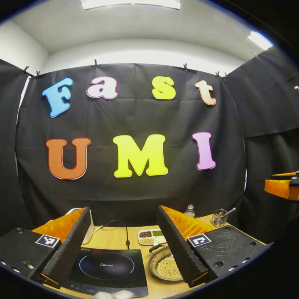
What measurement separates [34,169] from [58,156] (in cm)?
20.9

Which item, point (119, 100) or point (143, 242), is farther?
point (119, 100)

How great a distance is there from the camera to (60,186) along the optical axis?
2.128 ft

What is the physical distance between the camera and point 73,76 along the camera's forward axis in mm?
729

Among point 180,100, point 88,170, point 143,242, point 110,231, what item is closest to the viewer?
point 143,242

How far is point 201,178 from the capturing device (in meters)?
0.844

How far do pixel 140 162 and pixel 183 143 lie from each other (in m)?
0.310

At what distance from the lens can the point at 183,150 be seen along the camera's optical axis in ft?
2.765

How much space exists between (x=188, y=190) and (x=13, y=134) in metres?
1.267

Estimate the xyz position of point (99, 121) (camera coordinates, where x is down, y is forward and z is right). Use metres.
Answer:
(-0.201, 0.752, -0.303)

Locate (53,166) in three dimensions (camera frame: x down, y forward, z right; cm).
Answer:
(11.9, 65.4, -58.4)

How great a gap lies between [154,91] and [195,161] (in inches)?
23.56

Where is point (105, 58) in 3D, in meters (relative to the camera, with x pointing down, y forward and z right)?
(-0.912, 0.847, -0.329)

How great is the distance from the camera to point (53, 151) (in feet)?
2.180

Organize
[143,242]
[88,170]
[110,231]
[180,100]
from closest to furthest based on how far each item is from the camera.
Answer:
[143,242]
[110,231]
[88,170]
[180,100]

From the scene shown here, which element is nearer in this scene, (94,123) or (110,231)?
(110,231)

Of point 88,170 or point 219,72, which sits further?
point 219,72

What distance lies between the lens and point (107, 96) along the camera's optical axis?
30.33 inches

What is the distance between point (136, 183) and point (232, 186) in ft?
2.358

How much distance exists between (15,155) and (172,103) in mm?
1174

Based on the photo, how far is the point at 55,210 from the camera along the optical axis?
0.612 m

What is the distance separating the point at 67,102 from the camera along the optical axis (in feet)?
2.345

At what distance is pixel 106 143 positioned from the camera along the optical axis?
0.750 meters
